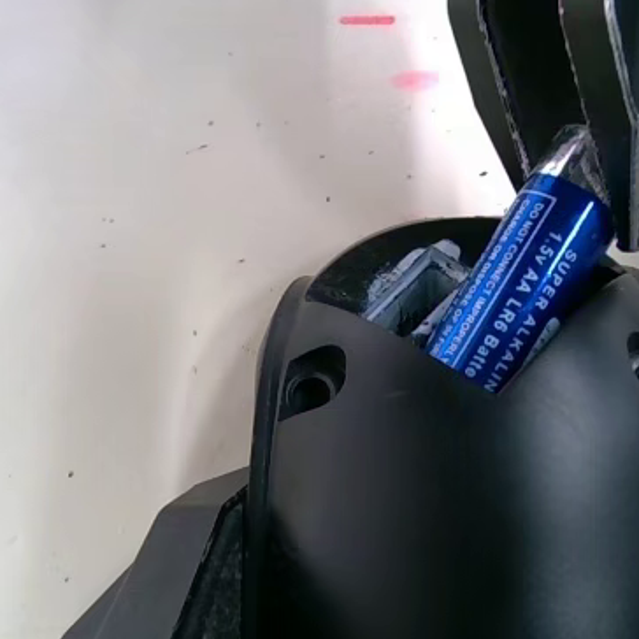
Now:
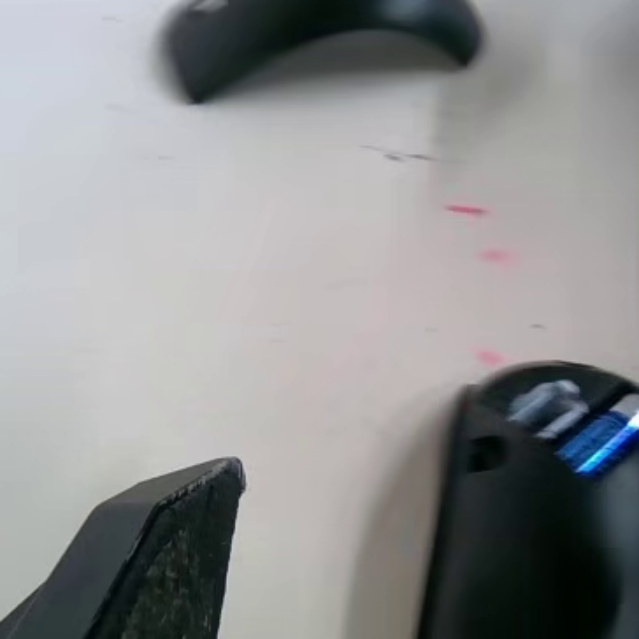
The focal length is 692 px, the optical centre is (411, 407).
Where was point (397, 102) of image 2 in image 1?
out of view
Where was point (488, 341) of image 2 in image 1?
[418, 207]
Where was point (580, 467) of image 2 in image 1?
moved
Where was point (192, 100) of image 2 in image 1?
out of view
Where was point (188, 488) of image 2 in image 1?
on the gripper
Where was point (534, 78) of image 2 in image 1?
out of view
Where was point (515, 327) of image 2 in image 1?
[455, 181]
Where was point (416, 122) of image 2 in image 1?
out of view
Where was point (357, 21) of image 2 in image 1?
out of view
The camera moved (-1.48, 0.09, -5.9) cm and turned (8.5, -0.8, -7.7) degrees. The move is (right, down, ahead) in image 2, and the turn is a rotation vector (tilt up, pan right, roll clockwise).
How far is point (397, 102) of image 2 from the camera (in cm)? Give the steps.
In image 1: out of view, so can't triangulate
Estimated depth ≈ 24.2 cm
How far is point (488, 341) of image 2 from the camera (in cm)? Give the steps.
In image 1: (418, 207)
Lens distortion: small
Without the rotation = (418, 207) rotated by (-8.5, 0.8, 7.7) degrees = (446, 317)
Disparity in x = 446 − 488 = -42 px
Pixels from centre = 446 − 411 = 35 px
Depth = (focal length × move right − pixels from centre × move ahead) / disparity = (692 × (-1.48) − 35 × (-5.9)) / (-42) = (-1024.16 − (-206.5)) / (-42) = -817.66 / (-42) = 19.5 cm
